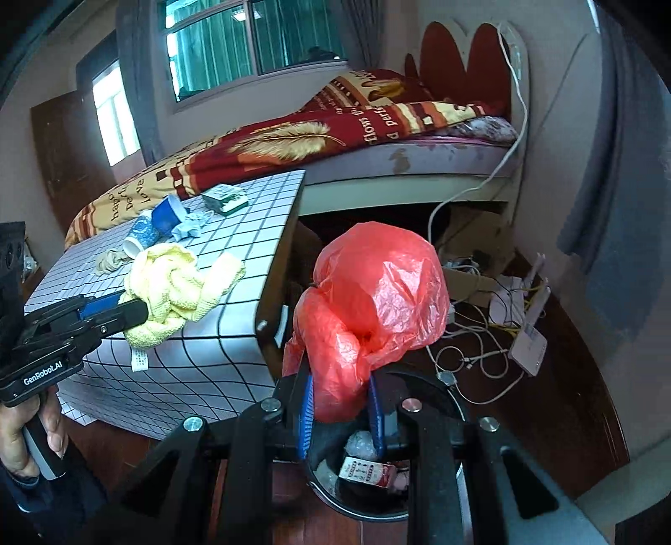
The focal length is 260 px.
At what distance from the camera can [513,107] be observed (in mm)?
539

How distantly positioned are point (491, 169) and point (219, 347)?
2.851ft

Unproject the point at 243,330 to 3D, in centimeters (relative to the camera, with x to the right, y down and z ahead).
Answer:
(-8.5, 3.7, 21.8)

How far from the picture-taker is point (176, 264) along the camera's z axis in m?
0.162

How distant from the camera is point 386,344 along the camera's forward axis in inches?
3.71

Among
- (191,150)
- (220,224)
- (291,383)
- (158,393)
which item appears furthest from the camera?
(191,150)

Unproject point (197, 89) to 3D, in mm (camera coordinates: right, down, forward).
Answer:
(-1212, -1712, 1450)

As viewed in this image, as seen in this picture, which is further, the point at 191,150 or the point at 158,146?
the point at 158,146

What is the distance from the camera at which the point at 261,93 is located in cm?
154.8

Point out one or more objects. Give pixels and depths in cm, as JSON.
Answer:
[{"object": "round black bin", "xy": [365, 509], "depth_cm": 35.9}, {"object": "crumpled red plastic bag", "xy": [373, 306], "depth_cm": 9.5}]

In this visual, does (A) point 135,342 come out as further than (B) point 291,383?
Yes

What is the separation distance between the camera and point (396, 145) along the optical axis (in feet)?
2.039

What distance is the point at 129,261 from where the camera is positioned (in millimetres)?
392

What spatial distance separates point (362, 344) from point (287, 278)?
220mm

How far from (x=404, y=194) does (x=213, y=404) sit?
732mm

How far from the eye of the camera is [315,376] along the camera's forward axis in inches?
3.76

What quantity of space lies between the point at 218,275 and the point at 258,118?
2.114m

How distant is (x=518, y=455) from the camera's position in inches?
1.82
